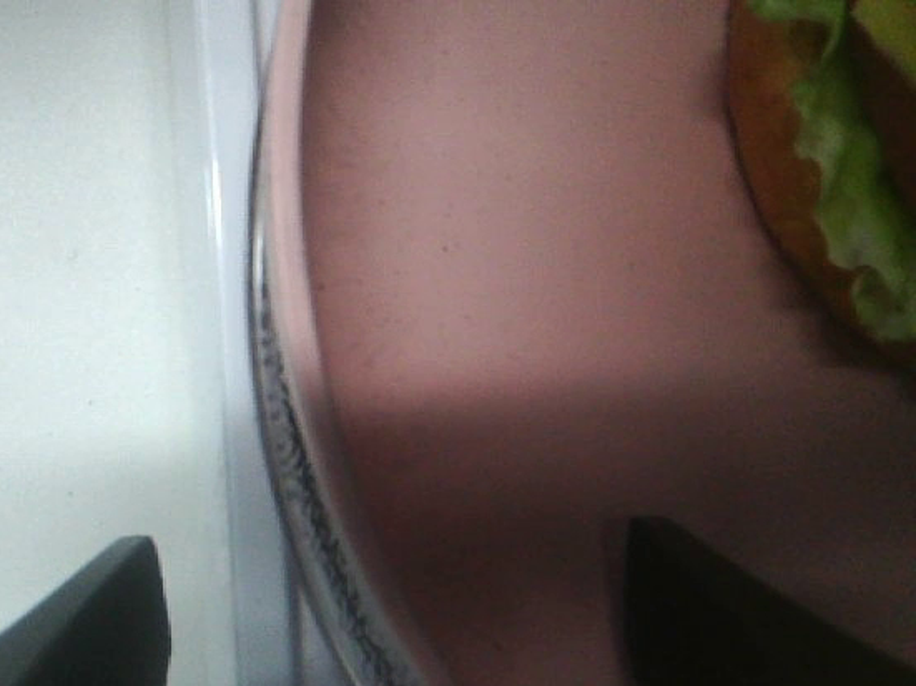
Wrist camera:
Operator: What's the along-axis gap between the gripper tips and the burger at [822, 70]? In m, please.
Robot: I'd say 0.016 m.
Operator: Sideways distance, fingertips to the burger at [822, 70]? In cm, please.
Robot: Probably 5.8 cm to the right.
